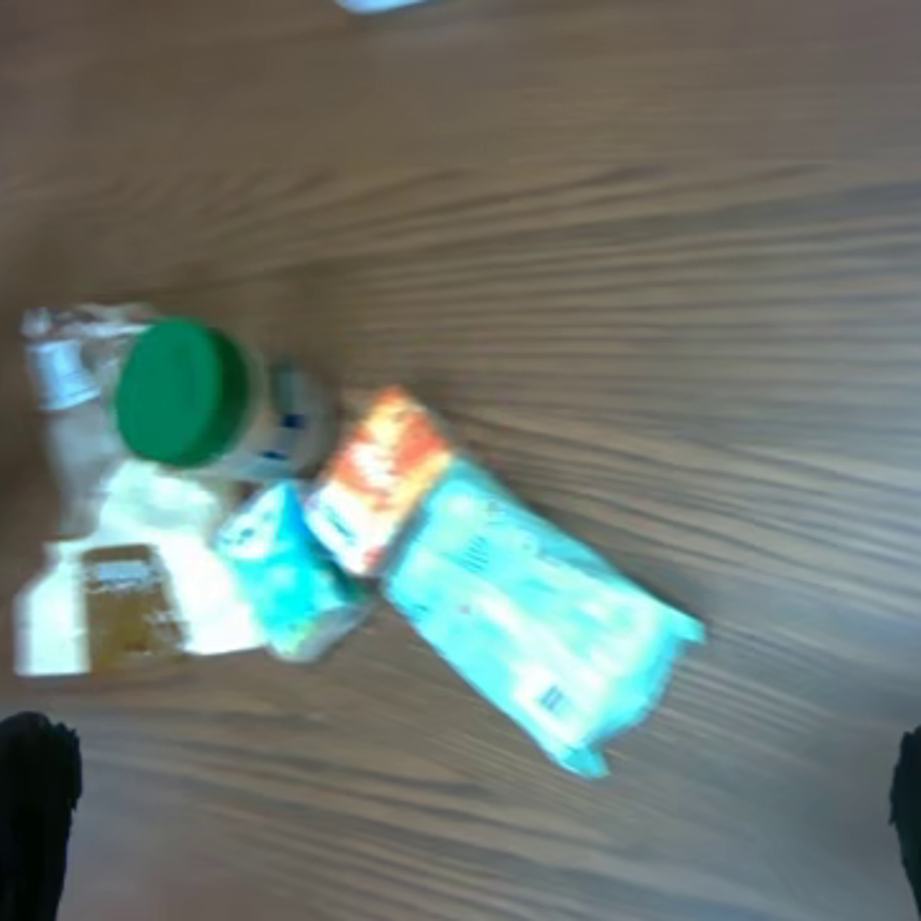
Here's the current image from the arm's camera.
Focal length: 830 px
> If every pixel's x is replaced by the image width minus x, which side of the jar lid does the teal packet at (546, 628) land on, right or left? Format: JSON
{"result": "left"}
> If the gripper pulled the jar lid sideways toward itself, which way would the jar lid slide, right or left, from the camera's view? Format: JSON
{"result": "right"}
